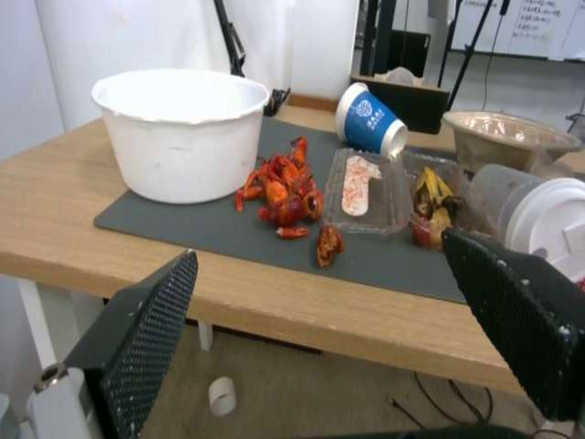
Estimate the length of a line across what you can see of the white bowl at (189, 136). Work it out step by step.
Physical size ≈ 16.3 cm
Edge pixels: (109, 134), (258, 138)
Size in pixels = √((258 − 109)² + (138 − 134)²) = 149 px
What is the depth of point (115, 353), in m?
0.071
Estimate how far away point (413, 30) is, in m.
2.354
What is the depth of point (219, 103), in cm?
46.5
